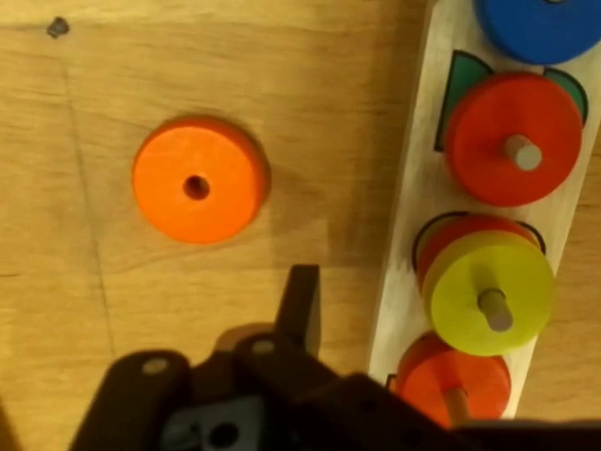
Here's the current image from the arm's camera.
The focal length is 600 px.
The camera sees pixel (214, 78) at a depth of 0.18 meters.
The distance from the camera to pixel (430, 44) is 0.16 meters.
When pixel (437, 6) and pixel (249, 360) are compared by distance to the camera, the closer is pixel (249, 360).
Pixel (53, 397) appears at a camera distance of 0.22 meters.
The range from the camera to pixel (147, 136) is 0.18 meters.
